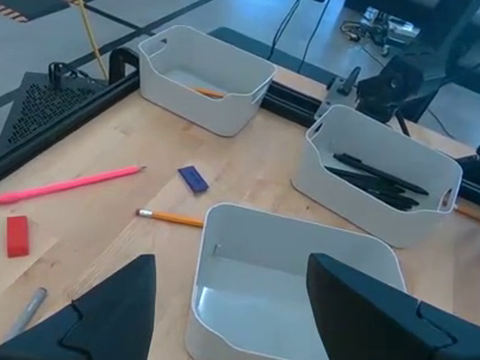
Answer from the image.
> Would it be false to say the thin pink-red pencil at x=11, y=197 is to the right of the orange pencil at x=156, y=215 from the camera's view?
yes
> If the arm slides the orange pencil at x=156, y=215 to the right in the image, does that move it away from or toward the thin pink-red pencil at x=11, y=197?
away from
